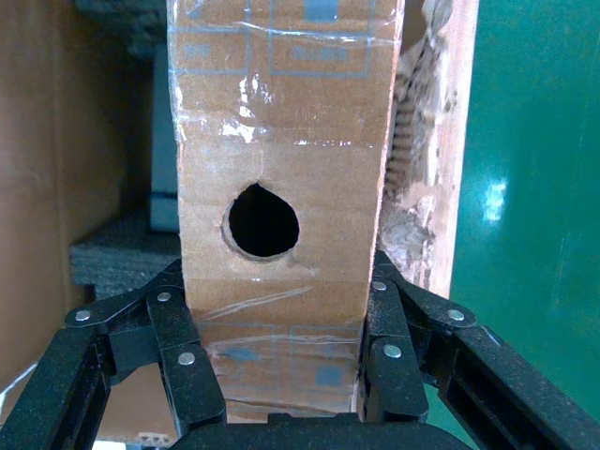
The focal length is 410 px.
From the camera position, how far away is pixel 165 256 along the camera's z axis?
0.39m

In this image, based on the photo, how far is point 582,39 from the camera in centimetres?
41.6

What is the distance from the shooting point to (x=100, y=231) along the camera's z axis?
0.42m

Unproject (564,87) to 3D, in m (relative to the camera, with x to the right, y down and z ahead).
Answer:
(0.262, -0.137, 0.429)

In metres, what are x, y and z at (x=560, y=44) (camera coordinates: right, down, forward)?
(0.251, -0.175, 0.417)

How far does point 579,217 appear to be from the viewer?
467 mm

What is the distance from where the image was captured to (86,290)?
410 millimetres

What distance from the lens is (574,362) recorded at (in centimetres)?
51.7

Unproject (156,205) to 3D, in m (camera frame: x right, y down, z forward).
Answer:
(-0.164, -0.022, 0.453)

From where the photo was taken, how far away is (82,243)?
0.39 metres

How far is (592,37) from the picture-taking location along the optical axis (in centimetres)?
41.6

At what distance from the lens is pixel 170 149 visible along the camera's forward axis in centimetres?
46.5
